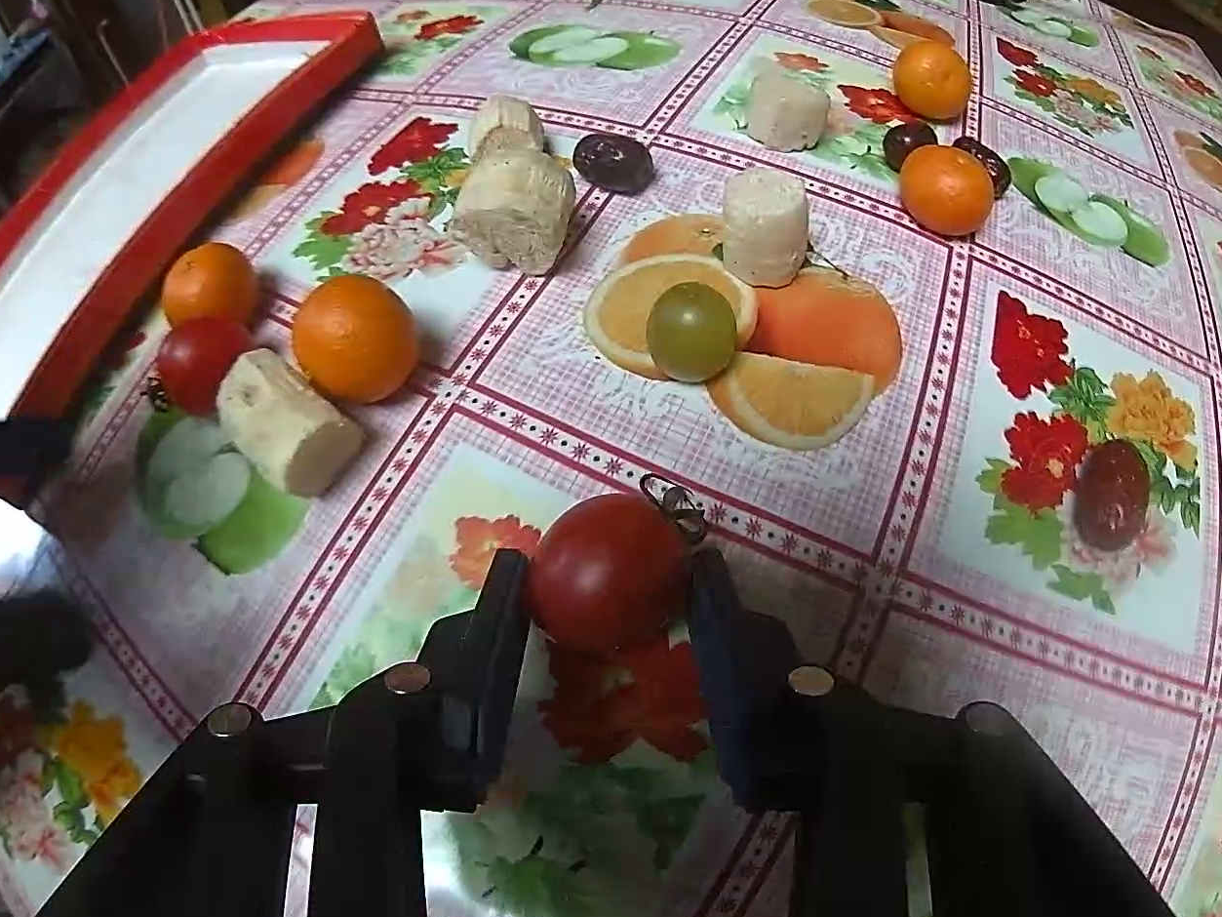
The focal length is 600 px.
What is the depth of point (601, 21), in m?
0.264
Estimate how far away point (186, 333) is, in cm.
14.6
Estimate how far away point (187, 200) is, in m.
0.193
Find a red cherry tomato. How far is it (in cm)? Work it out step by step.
Location: (608, 569)
Edges: (549, 635), (666, 517)
Span in the image = sqrt((666 - 549)^2 + (635 - 517)^2) = 166 px
Real span: about 3.1 cm
Distance = focal length * real span / span in the image = 600 * 3.1 / 166 = 11.2 cm
